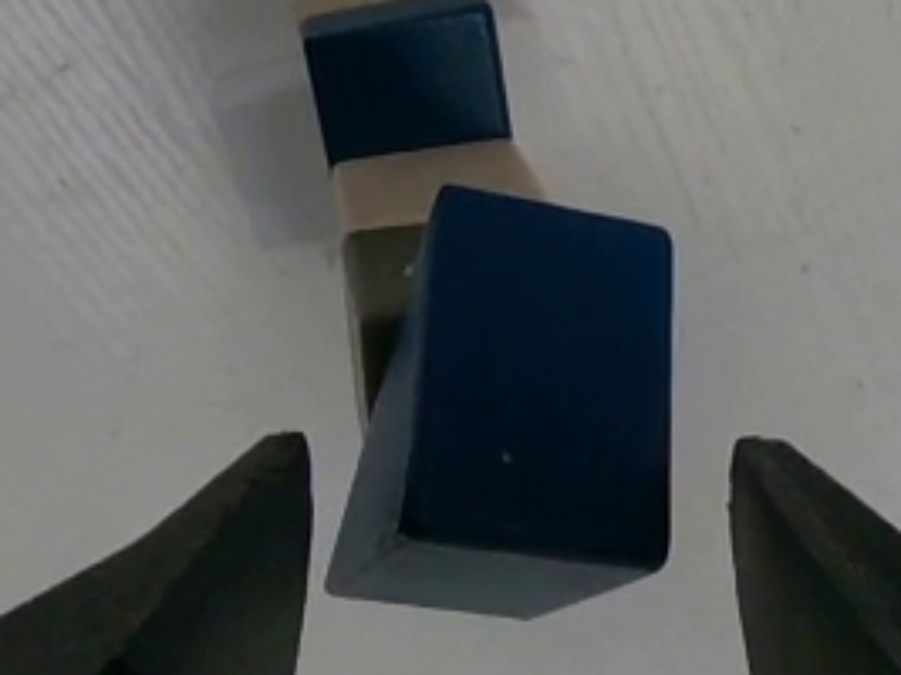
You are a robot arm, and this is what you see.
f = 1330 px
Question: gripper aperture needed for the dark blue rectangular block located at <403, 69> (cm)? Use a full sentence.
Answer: The physical width of the dark blue rectangular block located at <403, 69> comes out to 2.9 cm.

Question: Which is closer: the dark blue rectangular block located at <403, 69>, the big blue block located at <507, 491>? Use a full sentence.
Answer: Between the dark blue rectangular block located at <403, 69> and the big blue block located at <507, 491>, the one closer to the camera is the big blue block.

